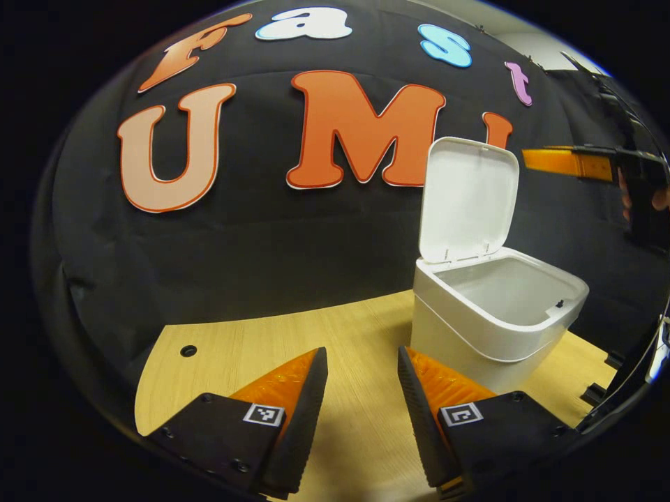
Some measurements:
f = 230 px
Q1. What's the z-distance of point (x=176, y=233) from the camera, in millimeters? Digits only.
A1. 385

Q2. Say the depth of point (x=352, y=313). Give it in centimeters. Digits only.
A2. 58.7

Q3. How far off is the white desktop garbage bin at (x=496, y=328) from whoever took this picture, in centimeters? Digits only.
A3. 13.6

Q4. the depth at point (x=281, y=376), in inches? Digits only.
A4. 4.0

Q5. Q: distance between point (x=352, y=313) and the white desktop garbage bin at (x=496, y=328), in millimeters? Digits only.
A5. 475

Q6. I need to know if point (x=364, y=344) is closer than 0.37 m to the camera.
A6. no

